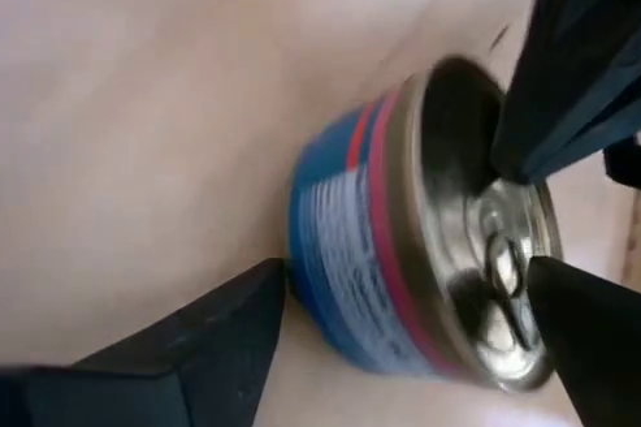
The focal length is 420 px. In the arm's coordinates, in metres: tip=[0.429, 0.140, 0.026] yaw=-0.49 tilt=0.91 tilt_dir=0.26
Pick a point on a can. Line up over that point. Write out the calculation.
Can: pixel (416, 232)
Going straight down, the gripper lands at: (404, 282)
Offset right in the picture ≈ -0.017 m, after correcting for the viewing angle (in raw pixels, the point is right of the landing spot)
Offset up in the picture ≈ 0.009 m
Picture right, in the arm's axes = (cos(yaw), sin(yaw)) = (cos(-0.49), sin(-0.49)) = (0.882, -0.471)
Picture up, in the arm's axes = (-sin(yaw), cos(yaw)) = (0.471, 0.882)
Move = offset right × picture right + offset up × picture up = -0.017 × (0.882, -0.471) + 0.009 × (0.471, 0.882) = (-0.011, 0.016) m
Goal = tip + move = (0.429, 0.140) + (-0.011, 0.016) = (0.418, 0.156) m
Length of the move = √((-0.011)² + 0.016²) = 0.019 m
Already lined up (within 0.02 m)? 0.019 < 0.02, so yes
